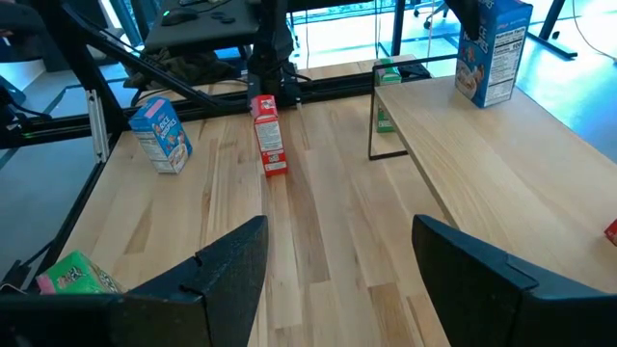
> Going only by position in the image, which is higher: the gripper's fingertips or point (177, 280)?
In the image, the gripper's fingertips appear higher than point (177, 280).
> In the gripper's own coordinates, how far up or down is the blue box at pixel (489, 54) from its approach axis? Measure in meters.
Go 0.060 meters up.
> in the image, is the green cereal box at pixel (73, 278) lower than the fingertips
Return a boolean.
True.
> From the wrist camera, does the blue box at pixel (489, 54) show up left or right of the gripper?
I'd say right.
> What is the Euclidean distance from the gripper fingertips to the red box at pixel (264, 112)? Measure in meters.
I estimate 0.418 meters.
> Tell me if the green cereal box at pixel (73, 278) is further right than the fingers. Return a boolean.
False
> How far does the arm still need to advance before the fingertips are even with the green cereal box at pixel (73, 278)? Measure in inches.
Around 6.1 inches to go.
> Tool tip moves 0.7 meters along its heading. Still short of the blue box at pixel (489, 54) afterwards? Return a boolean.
False
